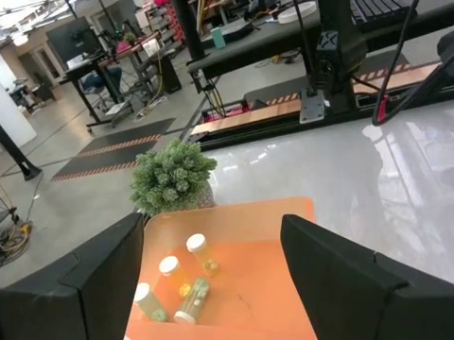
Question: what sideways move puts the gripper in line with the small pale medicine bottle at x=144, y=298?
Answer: Left: 6.2 centimetres.

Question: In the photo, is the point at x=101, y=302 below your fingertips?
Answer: Yes.

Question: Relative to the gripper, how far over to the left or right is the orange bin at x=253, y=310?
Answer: Right: 6.9 centimetres.

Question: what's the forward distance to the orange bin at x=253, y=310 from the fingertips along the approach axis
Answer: 18.8 centimetres.

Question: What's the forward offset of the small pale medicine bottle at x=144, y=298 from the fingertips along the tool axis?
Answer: 20.4 centimetres.

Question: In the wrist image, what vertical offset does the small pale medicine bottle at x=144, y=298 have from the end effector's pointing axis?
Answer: Down: 21.8 centimetres.

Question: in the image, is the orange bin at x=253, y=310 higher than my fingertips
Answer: No.

